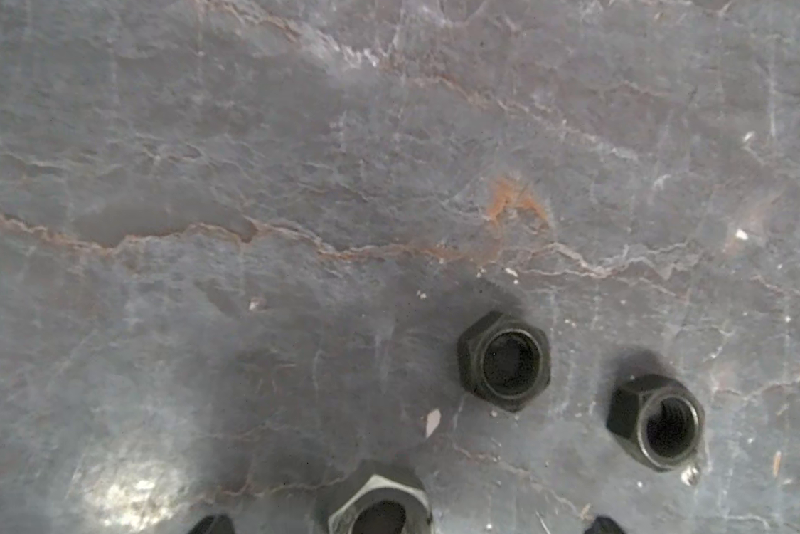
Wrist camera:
the black hexagonal nut at column 501, row 347_width - 24 millimetres
measured depth of the black hexagonal nut at column 501, row 347 - 122 millimetres
the silver nut at column 377, row 500 depth from viewpoint - 110 millimetres
Distance (the silver nut at column 377, row 500, the black hexagonal nut at column 501, row 347) - 46 millimetres
